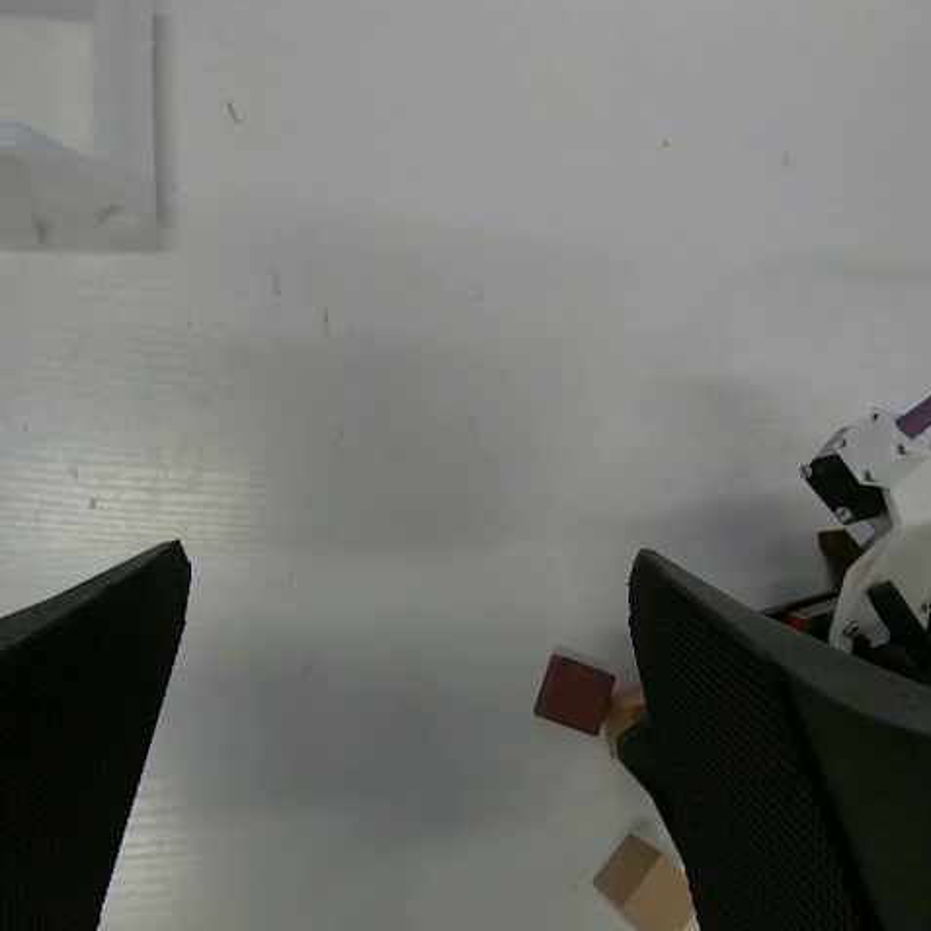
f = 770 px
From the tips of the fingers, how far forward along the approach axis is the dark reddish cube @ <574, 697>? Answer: 2.5 inches
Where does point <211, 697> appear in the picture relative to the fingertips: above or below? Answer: Below
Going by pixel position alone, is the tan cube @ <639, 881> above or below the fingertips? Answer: Below
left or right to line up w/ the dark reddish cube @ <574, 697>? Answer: Right
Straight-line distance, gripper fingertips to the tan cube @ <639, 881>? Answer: 10.5 inches
